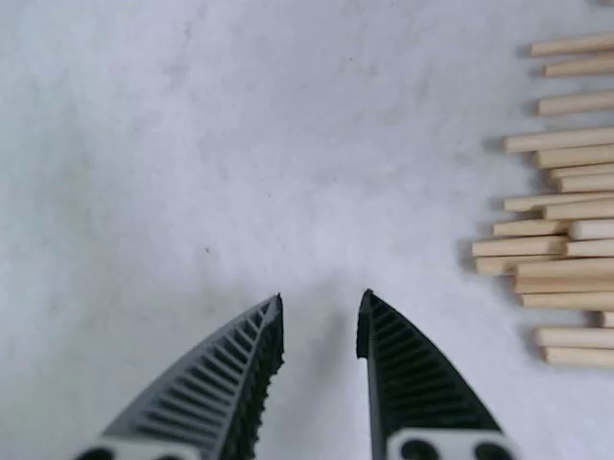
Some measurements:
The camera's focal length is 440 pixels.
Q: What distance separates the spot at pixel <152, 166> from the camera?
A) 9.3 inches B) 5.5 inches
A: B)
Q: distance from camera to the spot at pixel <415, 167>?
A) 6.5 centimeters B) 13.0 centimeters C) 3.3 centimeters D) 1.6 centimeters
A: B)
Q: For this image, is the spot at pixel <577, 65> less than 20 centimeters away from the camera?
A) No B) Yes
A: B)
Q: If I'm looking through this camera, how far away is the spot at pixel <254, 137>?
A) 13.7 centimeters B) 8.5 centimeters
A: A)
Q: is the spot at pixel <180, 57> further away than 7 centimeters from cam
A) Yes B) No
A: A)
